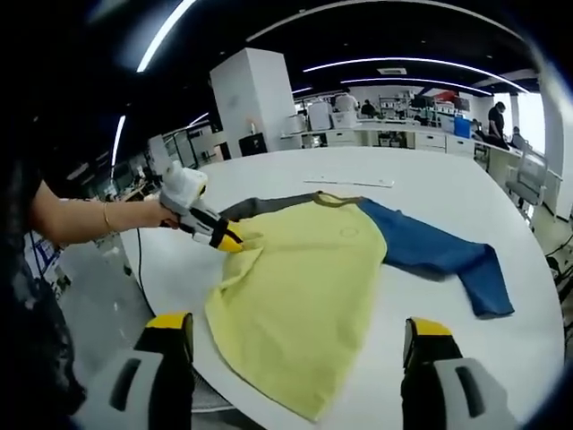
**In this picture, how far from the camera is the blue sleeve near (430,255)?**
Roughly 23.8 cm.

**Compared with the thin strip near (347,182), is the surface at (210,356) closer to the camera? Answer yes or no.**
Yes.

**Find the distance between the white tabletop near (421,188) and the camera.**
Around 44.1 cm.

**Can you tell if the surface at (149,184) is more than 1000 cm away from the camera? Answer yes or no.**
No.

